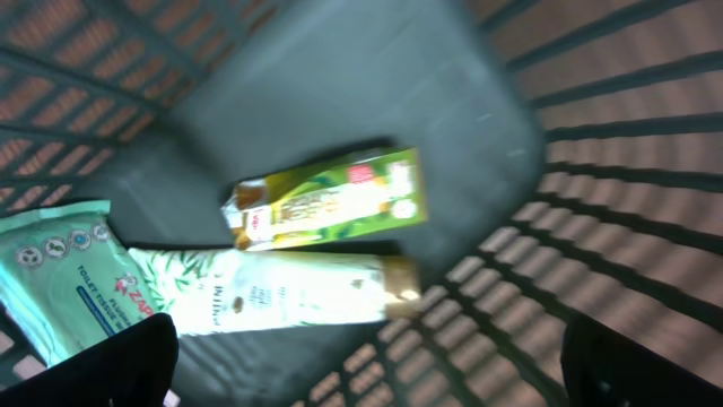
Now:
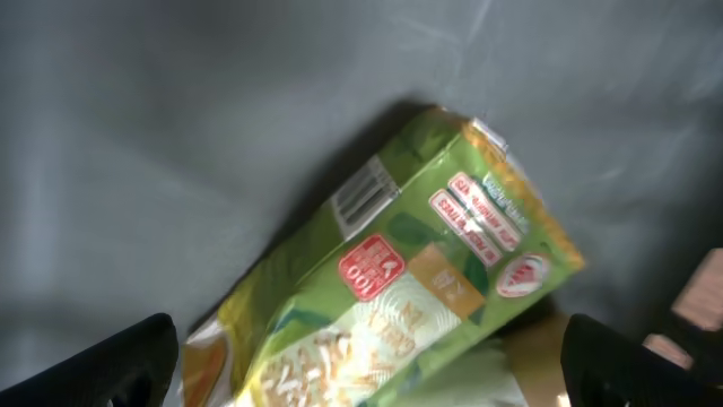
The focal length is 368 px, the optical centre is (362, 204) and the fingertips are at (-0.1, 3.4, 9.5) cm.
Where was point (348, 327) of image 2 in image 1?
[340, 192]
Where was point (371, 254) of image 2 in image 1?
[363, 169]
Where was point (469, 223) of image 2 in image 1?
[396, 177]
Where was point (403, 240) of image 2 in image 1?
[372, 172]
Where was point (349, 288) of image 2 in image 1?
[347, 179]
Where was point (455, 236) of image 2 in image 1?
[392, 179]
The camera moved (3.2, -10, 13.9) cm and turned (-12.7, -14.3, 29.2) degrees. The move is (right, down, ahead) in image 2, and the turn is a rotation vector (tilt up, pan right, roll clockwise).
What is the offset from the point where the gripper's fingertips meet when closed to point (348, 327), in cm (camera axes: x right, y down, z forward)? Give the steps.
Match in image 1: (340, 192)
Lens distortion: small
With the camera's turn undone = (340, 192) rotated by (12.7, 14.3, -29.2) degrees = (405, 100)
Parallax in y = 100 - 327 = -227 px
Pixels from centre = 100 - 204 = -104 px
Depth = (focal length * move down - pixels from centre * move ahead) / parallax = (368 * (-10) - (-104) * 13.9) / (-227) = (-3680 - (-1445.6)) / (-227) = -2234.4 / (-227) = 9.8 cm
Right of the camera = (x - centre x) * depth / focal length = (348 - 362) * 9.8 / 368 = -0.4 cm
Down from the camera = (y - centre y) * depth / focal length = (327 - 204) * 9.8 / 368 = 3.3 cm
From the fingertips = (right, down, depth) - fingertips = (-0.4, 3.3, 9.8) - (-0.1, 3.4, 9.5) = (-0.3, -0.1, 0.3) cm
Between the fingers? yes
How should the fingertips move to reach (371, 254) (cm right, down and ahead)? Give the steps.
Match in image 1: (363, 169)
Lens distortion: small
With the camera's turn undone = (363, 169) rotated by (12.7, 14.3, -29.2) degrees = (415, 65)
Parallax in y = 65 - 254 = -189 px
Pixels from centre = 65 - 204 = -139 px
Depth = (focal length * move down - pixels from centre * move ahead) / parallax = (368 * (-10) - (-139) * 13.9) / (-189) = (-3680 - (-1932.1)) / (-189) = -1747.9 / (-189) = 9.2 cm
Right of the camera = (x - centre x) * depth / focal length = (371 - 362) * 9.2 / 368 = 0.2 cm
Down from the camera = (y - centre y) * depth / focal length = (254 - 204) * 9.2 / 368 = 1.2 cm
From the fingertips = (right, down, depth) - fingertips = (0.2, 1.2, 9.2) - (-0.1, 3.4, 9.5) = (0.3, -2.2, -0.3) cm
Between the fingers? no
